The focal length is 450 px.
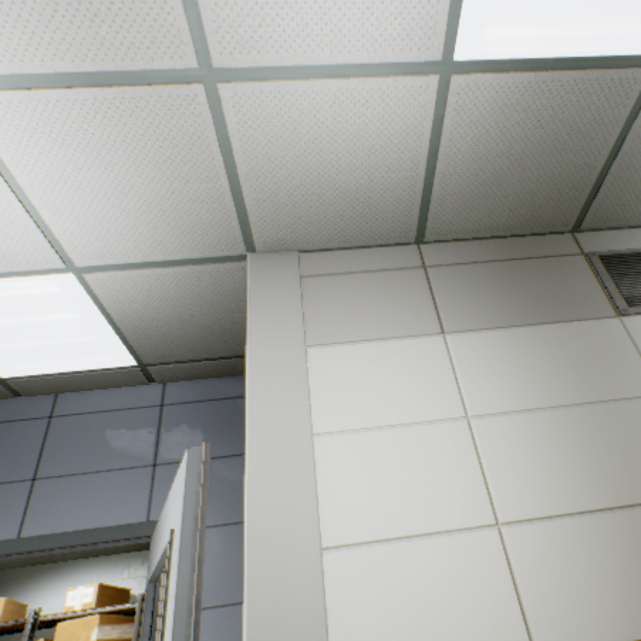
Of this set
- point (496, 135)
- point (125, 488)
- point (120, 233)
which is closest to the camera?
point (496, 135)

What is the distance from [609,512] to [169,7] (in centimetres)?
262

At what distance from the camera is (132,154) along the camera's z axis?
89.6 inches

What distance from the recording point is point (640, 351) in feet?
7.29

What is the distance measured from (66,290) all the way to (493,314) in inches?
98.6

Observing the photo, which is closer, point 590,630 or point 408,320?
point 590,630

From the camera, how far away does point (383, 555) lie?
1710 mm

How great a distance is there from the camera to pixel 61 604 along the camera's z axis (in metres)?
6.12

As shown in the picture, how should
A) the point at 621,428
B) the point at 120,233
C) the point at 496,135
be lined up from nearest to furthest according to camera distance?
1. the point at 621,428
2. the point at 496,135
3. the point at 120,233

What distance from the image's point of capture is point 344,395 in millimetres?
2177

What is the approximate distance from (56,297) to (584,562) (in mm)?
3133

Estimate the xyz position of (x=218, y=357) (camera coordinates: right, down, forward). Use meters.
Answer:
(-0.76, 0.30, 3.56)

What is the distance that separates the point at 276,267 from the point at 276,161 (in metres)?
0.60

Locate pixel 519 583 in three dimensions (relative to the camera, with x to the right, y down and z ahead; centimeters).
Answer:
(77, 102, 160)

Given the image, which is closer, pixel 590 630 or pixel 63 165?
pixel 590 630

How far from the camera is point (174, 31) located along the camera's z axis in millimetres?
1906

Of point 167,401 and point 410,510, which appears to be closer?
point 410,510

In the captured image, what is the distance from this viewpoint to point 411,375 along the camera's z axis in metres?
2.22

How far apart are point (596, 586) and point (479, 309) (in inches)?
55.9

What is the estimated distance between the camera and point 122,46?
1939 millimetres

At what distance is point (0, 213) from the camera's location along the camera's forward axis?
2488mm

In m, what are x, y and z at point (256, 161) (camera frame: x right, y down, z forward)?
(-0.29, -0.76, 2.33)

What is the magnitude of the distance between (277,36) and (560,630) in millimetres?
2509
